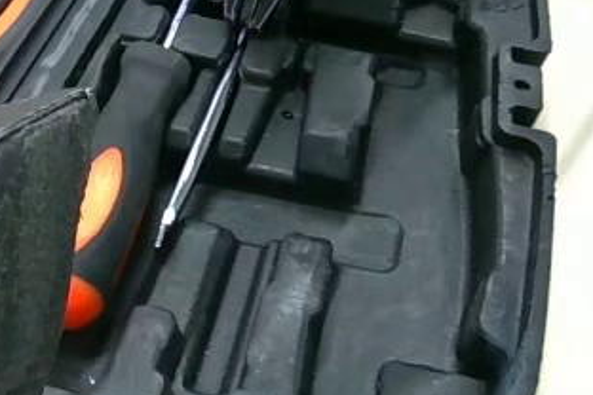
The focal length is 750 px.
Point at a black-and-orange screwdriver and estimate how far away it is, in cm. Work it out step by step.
Location: (156, 75)
Edge pixels: (101, 108), (165, 129)
Span in pixels = √((165 - 101)² + (129 - 108)²) = 67 px
Real span ≈ 1.9 cm
Distance = focal length × real span / span in pixels = 750 × 1.9 / 67 = 21.3 cm
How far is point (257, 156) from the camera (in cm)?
22.1
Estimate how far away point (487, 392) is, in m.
0.180
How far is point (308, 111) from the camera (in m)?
0.223
